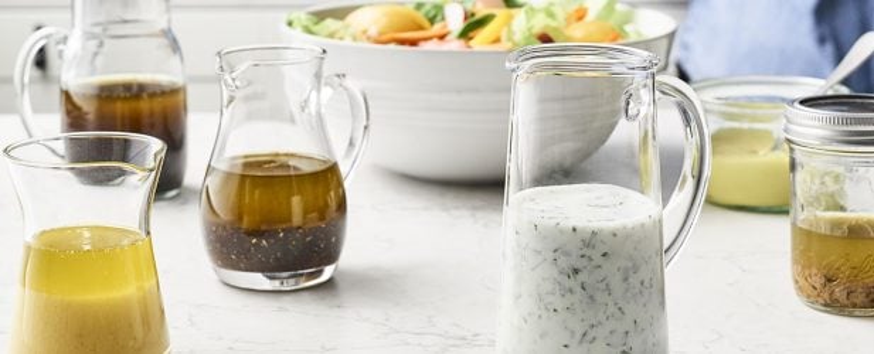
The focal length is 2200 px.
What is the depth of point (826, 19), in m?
1.873
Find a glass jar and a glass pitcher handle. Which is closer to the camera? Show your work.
Glass jar: pixel (751, 139), depth ≈ 132.4 cm
Glass pitcher handle: pixel (691, 164), depth ≈ 108.8 cm
Depths: 108.8 < 132.4
Closer to the camera: glass pitcher handle
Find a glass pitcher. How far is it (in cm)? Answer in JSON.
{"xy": [276, 170], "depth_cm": 114.9}
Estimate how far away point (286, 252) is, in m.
1.154
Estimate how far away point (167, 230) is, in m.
1.275
